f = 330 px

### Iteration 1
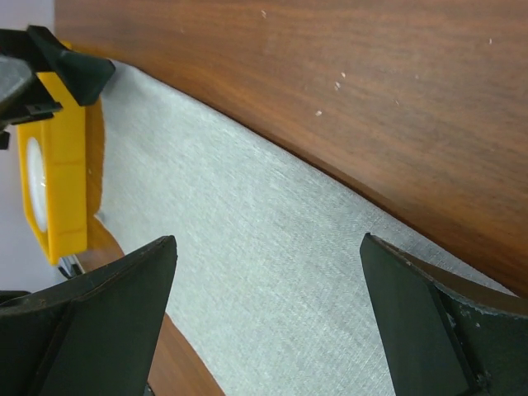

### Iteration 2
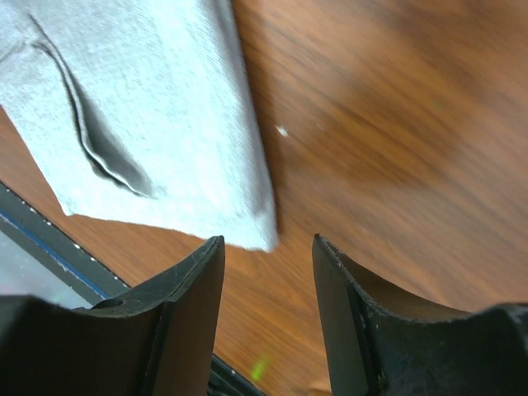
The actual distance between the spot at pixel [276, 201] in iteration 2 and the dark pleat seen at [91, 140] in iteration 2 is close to 149 mm.
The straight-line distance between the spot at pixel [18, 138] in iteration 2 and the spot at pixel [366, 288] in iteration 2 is 343 mm.
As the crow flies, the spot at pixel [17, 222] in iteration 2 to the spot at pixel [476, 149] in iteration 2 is 484 mm.
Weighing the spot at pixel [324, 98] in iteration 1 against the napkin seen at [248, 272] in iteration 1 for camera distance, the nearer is the spot at pixel [324, 98] in iteration 1.
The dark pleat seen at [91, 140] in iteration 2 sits 238 mm from the camera.
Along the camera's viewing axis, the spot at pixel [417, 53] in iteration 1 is 154 mm out.
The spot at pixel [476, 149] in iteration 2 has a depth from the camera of 136 mm.
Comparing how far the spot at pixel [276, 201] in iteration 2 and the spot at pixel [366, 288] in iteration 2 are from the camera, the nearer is the spot at pixel [366, 288] in iteration 2.
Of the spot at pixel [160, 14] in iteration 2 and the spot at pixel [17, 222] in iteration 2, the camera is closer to the spot at pixel [160, 14] in iteration 2.
